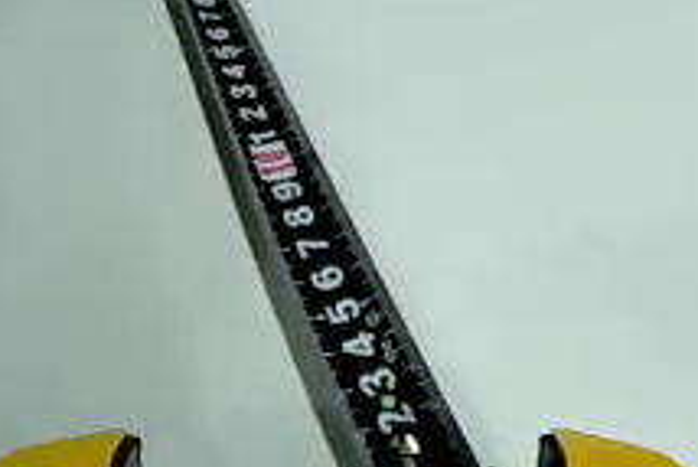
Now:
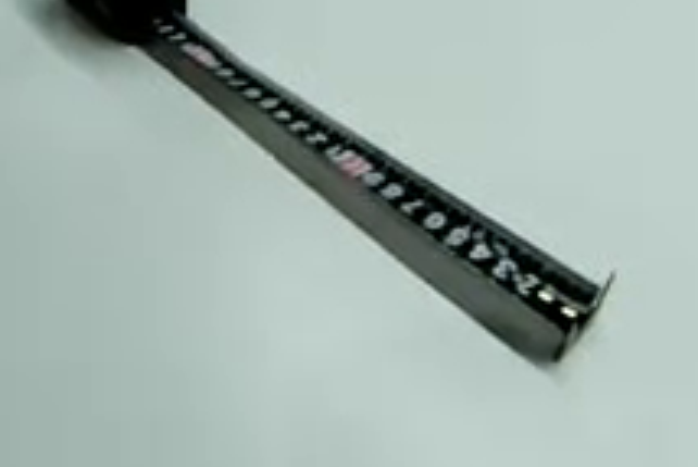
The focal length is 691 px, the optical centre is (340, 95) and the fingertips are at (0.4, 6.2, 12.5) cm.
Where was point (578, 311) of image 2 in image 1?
out of view
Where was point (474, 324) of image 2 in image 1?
[321, 433]
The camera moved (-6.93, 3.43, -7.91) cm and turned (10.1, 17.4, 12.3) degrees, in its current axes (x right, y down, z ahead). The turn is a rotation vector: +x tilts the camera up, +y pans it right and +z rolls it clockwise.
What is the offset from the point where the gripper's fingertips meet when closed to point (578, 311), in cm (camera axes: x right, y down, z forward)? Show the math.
Same point in image 1: out of view, so can't triangulate
Depth by eye ≈ 19.6 cm
Right of the camera ≈ 7.3 cm
Down from the camera ≈ 6.6 cm
From the fingertips = (right, down, depth) − fingertips = (7.3, 6.6, 19.6) − (0.4, 6.2, 12.5) = (6.9, 0.4, 7.1) cm
Would the fingertips close on that exact spot? no
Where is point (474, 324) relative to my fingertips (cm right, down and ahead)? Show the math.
Same point in image 1: (321, 433)
Lens distortion: noticeable, but triangulation still works here
Without the rotation = (321, 433) rotated by (-10.1, -17.4, -12.3) degrees = (190, 639)
Shift in y = 639 − 324 = 315 px
Pixels from centre = 639 − 95 = 544 px
Depth = (focal length × move down − pixels from centre × move ahead) / shift = (691 × 3.43 − 544 × (-7.91)) / 315 = (2370.13 − (-4303.04)) / 315 = 6673.17 / 315 = 21.2 cm
Right of the camera ≈ 4.3 cm
Down from the camera ≈ 7.4 cm
From the fingertips = (right, down, depth) − fingertips = (4.3, 7.4, 21.2) − (0.4, 6.2, 12.5) = (3.9, 1.2, 8.7) cm
Would the fingertips close on that exact spot? no
